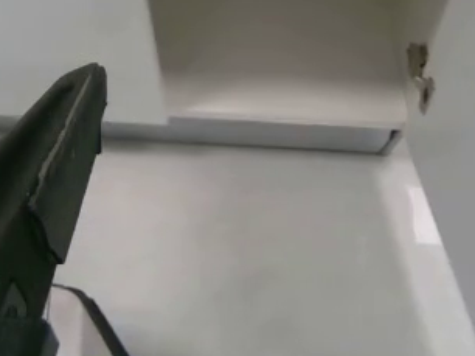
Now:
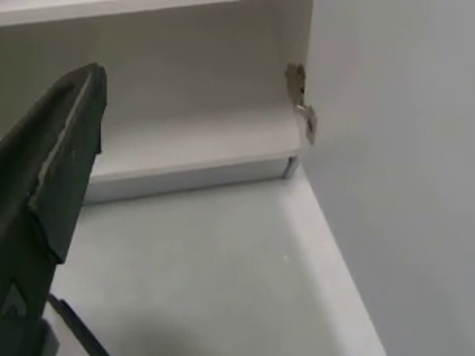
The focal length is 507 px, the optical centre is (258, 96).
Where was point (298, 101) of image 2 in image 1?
[417, 74]
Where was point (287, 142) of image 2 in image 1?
[395, 115]
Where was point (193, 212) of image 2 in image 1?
[294, 167]
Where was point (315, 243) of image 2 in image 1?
[404, 214]
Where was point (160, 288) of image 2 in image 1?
[259, 224]
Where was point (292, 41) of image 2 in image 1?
[416, 23]
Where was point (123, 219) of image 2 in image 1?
[232, 163]
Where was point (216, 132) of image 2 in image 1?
[331, 96]
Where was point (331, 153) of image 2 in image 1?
[444, 118]
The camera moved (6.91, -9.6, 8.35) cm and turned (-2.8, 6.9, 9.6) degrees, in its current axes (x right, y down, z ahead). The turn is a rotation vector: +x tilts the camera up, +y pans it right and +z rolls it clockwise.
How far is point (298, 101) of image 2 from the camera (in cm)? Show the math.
Match in image 1: (417, 74)
Lens distortion: small
Corrected for the turn = (417, 74) rotated by (2.8, -6.9, -9.6) degrees = (345, 30)
Shift in y = 30 − 101 = -71 px
Pixels from centre = 30 − 96 = -66 px
Depth = (focal length × move down − pixels from centre × move ahead) / shift = (507 × (-9.6) − (-66) × 8.35) / (-71) = (-4867.2 − (-551.1)) / (-71) = -4316.1 / (-71) = 60.8 cm
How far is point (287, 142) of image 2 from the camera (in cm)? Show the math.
Match in image 1: (395, 115)
Lens distortion: small
Corrected for the turn = (395, 115) rotated by (2.8, -6.9, -9.6) degrees = (331, 73)
Shift in y = 73 − 142 = -69 px
Pixels from centre = 73 − 96 = -23 px
Depth = (focal length × move down − pixels from centre × move ahead) / shift = (507 × (-9.6) − (-23) × 8.35) / (-69) = (-4867.2 − (-192.05)) / (-69) = -4675.15 / (-69) = 67.8 cm
